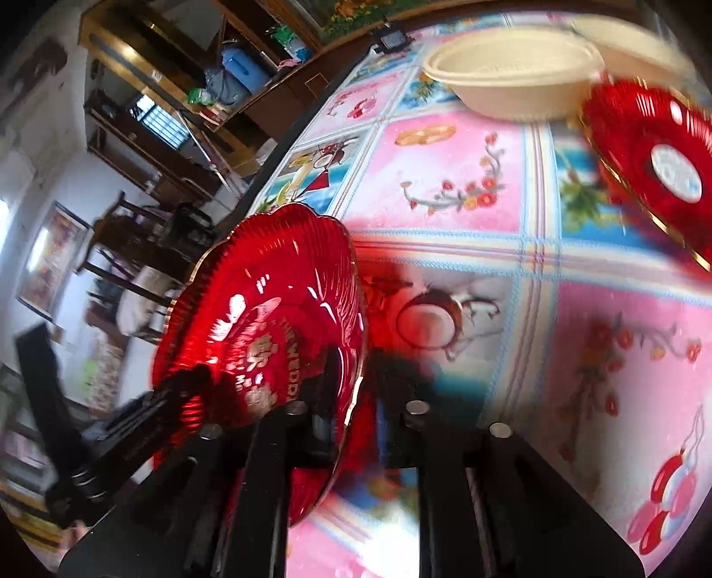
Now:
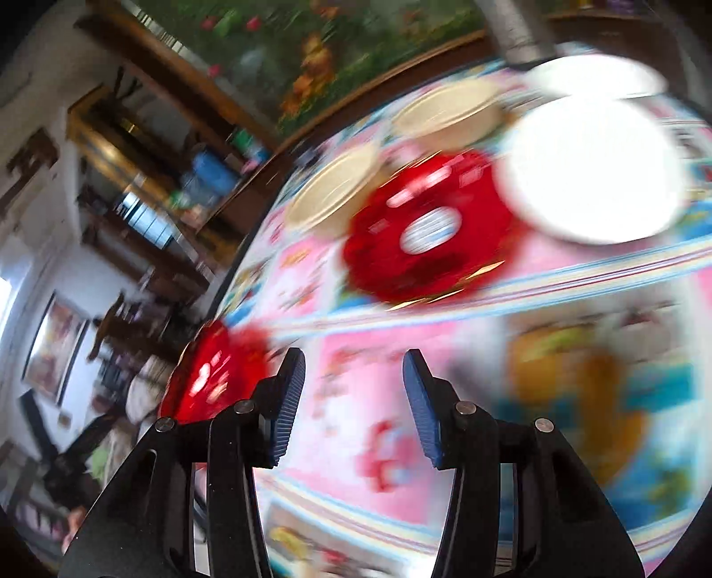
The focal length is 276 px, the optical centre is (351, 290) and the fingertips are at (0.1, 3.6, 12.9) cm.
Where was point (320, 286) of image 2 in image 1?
[508, 188]
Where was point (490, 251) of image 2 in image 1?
out of view
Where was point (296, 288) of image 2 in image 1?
[442, 181]
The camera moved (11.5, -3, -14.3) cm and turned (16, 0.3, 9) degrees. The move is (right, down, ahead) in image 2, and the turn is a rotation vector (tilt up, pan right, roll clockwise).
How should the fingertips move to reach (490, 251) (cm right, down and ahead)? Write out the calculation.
Match in image 1: out of view, so can't triangulate
Estimated depth ~ 17.3 cm
Right of the camera ~ 9.7 cm
Down from the camera ~ -2.7 cm
From the fingertips = (right, down, depth) - fingertips = (9.7, -2.7, 17.3) - (0.1, 3.6, 12.9) = (9.6, -6.3, 4.4) cm
If I closed now, would that point be between the fingertips? no
